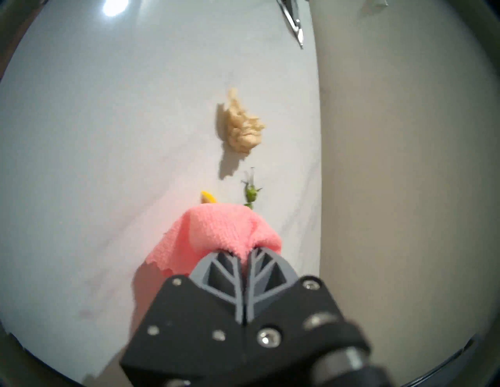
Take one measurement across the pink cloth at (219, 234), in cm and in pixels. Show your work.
Real size ≈ 8.2 cm
Endpoints: (155, 246), (269, 225)
Size in pixels = √((269 − 155)² + (246 − 225)²) = 116 px
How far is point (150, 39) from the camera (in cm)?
12.4
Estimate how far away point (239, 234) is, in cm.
10.5
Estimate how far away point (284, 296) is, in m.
0.07
